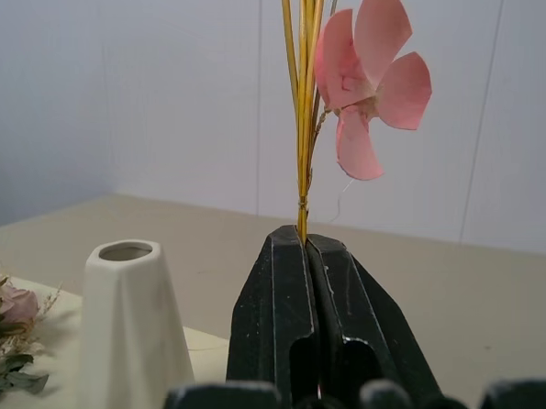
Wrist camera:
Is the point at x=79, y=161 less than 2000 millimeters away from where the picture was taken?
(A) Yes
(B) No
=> (A) Yes
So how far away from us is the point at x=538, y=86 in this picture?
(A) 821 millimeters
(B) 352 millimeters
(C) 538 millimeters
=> (C) 538 millimeters
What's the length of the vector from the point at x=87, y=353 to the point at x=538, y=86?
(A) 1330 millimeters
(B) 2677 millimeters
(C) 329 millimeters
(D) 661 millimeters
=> (D) 661 millimeters
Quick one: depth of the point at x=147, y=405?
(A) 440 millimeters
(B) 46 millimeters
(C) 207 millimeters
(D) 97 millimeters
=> (C) 207 millimeters
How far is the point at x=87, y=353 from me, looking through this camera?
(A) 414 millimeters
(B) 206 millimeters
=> (B) 206 millimeters
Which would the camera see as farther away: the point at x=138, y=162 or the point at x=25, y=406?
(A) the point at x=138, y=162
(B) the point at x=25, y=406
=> (A) the point at x=138, y=162
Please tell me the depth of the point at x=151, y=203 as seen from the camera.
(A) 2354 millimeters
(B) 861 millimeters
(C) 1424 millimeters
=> (B) 861 millimeters
